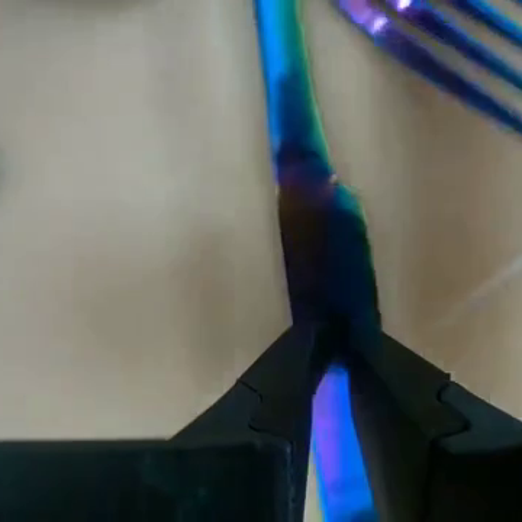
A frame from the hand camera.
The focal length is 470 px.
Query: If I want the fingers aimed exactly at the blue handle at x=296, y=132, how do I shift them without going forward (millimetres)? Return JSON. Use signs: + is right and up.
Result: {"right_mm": -8, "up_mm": 49}
